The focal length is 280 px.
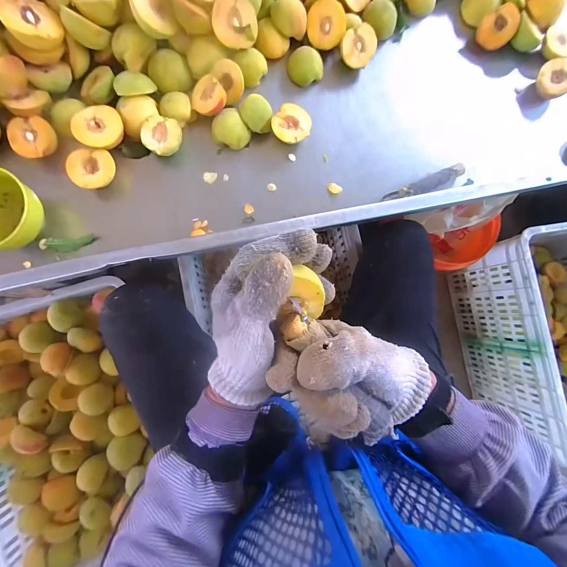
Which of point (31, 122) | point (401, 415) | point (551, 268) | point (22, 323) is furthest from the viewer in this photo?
point (551, 268)

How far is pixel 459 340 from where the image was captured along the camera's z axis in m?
0.84

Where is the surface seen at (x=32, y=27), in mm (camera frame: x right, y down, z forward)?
(-327, -334, 366)

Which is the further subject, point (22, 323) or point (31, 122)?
point (22, 323)

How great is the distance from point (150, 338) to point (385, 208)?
37.9 cm

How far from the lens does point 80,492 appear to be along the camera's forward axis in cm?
55.5

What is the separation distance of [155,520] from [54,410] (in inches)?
18.17

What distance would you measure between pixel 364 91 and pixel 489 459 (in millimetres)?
524

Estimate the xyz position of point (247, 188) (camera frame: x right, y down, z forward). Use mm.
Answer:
(-58, -153, 453)

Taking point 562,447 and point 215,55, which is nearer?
point 215,55

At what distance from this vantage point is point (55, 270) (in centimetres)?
37.5

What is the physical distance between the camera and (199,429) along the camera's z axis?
9.06 inches

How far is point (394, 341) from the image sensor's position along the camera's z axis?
417 mm

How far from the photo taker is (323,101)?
18.26 inches

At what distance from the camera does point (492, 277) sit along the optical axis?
69.5 centimetres

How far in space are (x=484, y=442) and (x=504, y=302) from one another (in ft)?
1.88

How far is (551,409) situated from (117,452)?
88.9 cm

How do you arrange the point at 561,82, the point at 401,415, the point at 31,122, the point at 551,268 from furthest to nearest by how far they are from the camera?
1. the point at 551,268
2. the point at 561,82
3. the point at 31,122
4. the point at 401,415

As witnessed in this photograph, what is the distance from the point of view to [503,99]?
0.48 metres

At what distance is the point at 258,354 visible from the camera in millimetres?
205

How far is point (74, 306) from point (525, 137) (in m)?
0.87

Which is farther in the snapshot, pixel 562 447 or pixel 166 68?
pixel 562 447

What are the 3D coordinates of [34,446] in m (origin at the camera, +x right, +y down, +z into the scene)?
(-0.454, 0.298, 0.513)
